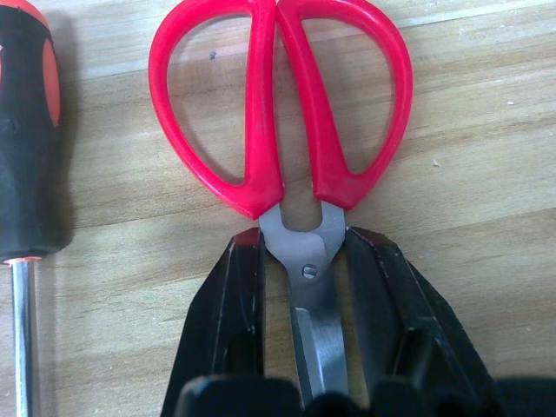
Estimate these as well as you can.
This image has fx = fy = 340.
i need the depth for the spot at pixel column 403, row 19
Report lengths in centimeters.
About 12.4cm.
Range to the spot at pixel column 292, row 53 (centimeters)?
About 11.1cm.
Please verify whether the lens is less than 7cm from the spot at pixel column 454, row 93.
Nope.
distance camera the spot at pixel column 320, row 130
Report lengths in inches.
About 4.3in.
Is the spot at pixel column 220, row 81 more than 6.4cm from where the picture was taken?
Yep.
